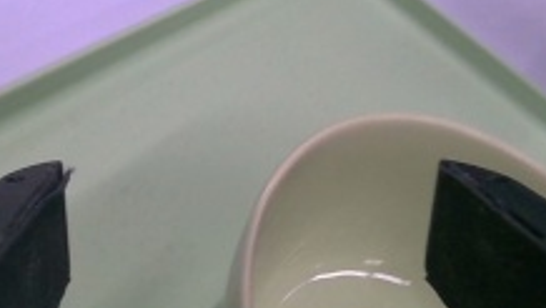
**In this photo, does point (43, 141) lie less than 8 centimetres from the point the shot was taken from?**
No

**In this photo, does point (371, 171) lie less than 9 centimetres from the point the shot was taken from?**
No

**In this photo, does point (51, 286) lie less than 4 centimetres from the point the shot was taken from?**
No

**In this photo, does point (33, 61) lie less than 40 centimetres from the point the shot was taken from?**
Yes

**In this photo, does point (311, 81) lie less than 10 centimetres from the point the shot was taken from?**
No

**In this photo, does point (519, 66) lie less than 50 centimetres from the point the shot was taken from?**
Yes

